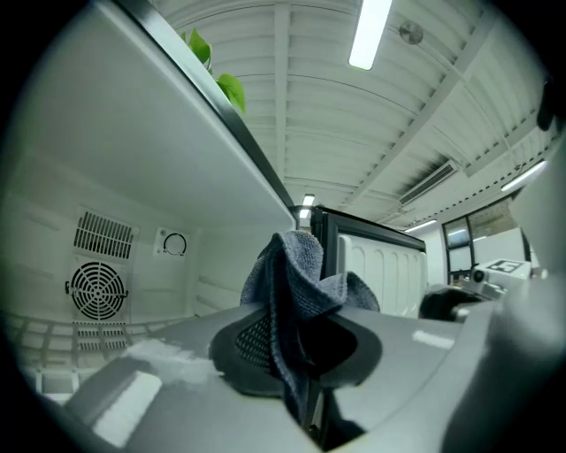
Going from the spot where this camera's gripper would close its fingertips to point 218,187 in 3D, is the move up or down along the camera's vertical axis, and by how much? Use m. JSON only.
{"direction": "up", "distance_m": 0.093}

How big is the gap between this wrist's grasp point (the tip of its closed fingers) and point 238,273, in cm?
13.1

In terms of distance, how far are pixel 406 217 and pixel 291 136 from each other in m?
3.582

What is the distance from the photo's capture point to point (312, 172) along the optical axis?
97.45 inches

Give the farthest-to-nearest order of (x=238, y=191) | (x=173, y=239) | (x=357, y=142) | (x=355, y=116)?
(x=357, y=142)
(x=355, y=116)
(x=173, y=239)
(x=238, y=191)

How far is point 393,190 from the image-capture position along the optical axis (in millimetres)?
2415

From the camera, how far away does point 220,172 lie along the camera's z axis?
95 millimetres

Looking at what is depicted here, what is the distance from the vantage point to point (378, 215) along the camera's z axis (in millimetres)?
3498

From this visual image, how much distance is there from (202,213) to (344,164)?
8.260ft

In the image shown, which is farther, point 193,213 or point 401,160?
point 401,160

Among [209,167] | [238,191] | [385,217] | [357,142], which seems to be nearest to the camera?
[209,167]

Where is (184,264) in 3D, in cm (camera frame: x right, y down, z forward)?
(-20.3, 6.9, 22.0)

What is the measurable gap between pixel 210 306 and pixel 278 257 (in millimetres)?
215

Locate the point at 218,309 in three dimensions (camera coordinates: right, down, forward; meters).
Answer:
(-0.120, 0.138, 0.198)

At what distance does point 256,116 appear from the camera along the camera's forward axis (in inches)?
56.85

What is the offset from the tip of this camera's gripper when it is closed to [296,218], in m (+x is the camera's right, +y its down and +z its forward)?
(0.006, -0.072, 0.099)

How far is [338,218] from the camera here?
20.1 cm

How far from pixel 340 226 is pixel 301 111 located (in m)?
1.871

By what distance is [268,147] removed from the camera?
196.5 centimetres

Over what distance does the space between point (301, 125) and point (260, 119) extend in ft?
1.833

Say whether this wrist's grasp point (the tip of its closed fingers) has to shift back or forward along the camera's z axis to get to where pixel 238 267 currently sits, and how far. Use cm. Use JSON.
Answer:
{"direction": "forward", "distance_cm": 9.8}

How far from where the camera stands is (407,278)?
25.6cm

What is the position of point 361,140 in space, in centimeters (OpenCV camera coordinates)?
(106.7, -131.3, 159.3)

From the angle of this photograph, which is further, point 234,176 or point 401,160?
point 401,160

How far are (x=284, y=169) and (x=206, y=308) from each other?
260.9 cm

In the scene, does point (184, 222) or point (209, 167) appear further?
point (184, 222)

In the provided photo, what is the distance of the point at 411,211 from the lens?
2623mm
